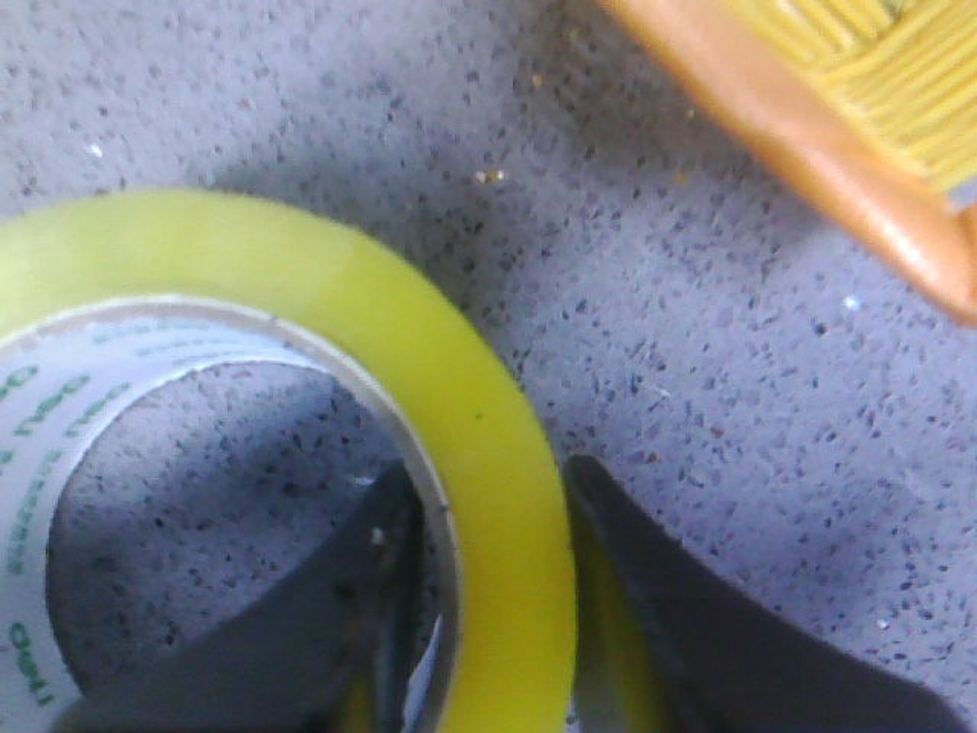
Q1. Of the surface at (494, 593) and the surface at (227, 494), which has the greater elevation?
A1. The surface at (494, 593).

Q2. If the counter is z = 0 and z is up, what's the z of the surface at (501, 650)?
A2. 5.2 cm.

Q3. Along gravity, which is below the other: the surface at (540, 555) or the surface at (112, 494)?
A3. The surface at (112, 494).

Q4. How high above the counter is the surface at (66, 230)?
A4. 5.5 cm.

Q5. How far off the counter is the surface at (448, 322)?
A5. 5.0 cm.

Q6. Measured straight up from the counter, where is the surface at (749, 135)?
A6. 6.1 cm.

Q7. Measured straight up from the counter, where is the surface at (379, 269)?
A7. 5.1 cm.

